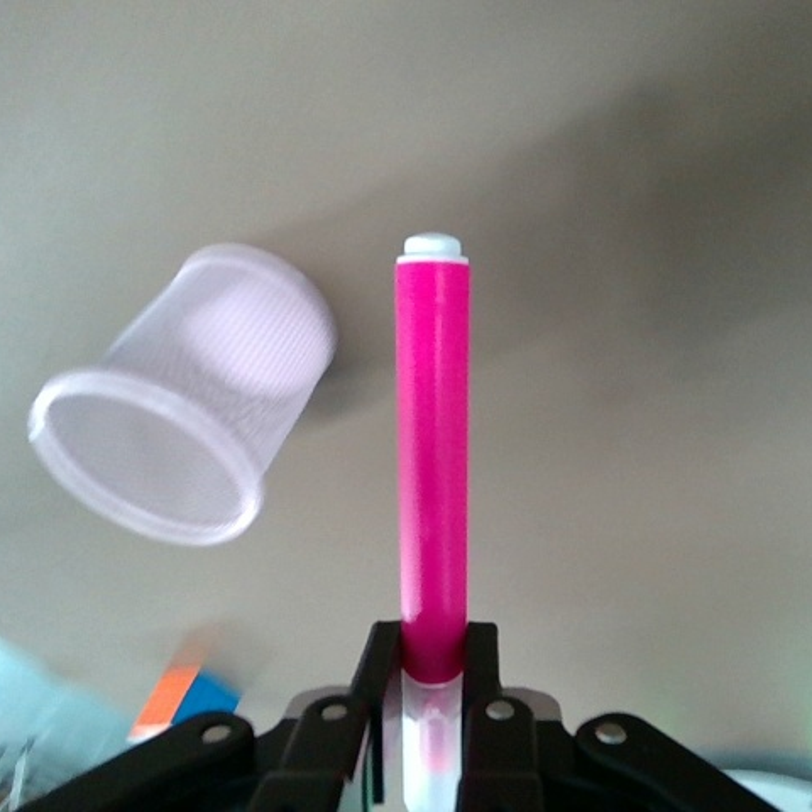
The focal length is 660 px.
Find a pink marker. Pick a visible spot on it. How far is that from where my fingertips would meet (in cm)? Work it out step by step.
Where the fingertips would meet: pixel (432, 661), depth: about 16.4 cm
Pink marker: pixel (432, 274), depth: about 12.3 cm
Forward = object depth - fingertip depth = 12.3 - 16.4 = -4.1 cm
Right of the fingertips: about 0.3 cm
Down from the fingertips: about -8.8 cm
Distance = sqrt(forward^2 + right^2 + down^2) = sqrt((-4.1)^2 + 0.3^2 + (-8.8)^2) = 9.7 cm
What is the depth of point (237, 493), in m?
0.30
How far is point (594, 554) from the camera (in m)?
0.39
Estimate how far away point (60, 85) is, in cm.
25.1
